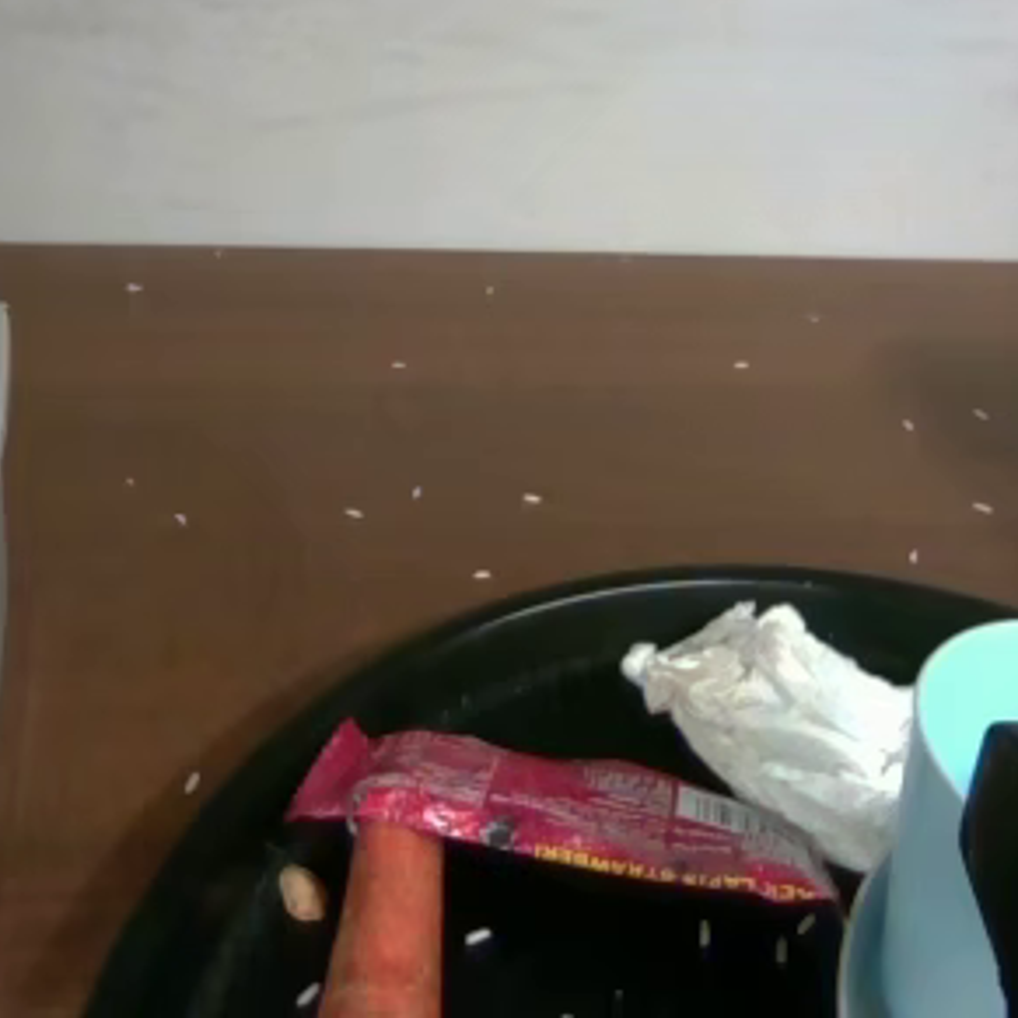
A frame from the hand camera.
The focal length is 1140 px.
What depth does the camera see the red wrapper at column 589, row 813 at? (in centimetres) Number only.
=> 26.4
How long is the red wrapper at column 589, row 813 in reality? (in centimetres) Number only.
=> 12.0
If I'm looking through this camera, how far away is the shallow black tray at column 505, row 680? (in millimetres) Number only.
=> 336
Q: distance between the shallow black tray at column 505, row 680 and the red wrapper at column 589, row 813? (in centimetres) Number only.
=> 7.5
